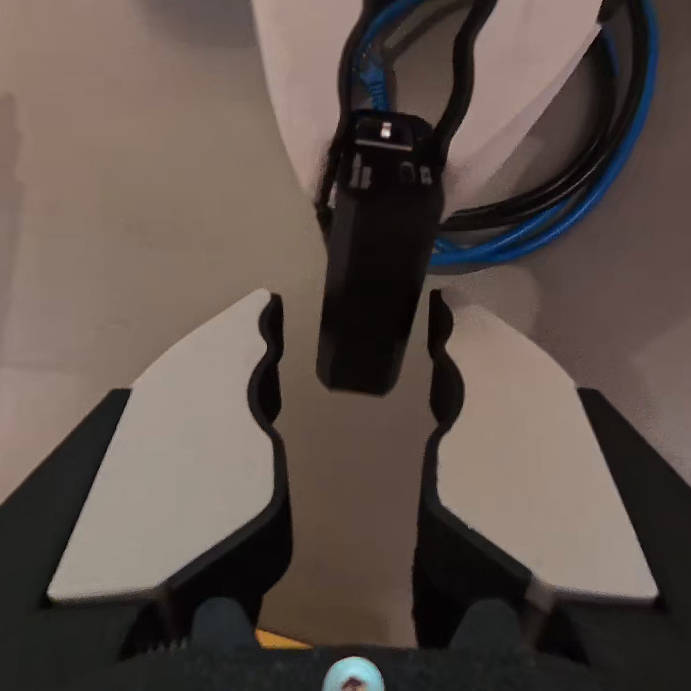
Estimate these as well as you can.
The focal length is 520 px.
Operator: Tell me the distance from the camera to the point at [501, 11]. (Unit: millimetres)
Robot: 102 mm.
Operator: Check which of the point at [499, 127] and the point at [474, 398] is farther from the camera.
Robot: The point at [499, 127].
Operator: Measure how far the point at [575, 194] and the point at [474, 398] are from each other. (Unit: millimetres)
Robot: 178 mm.
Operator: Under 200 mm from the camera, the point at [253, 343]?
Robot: Yes.
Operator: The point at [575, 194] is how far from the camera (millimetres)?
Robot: 228 mm.
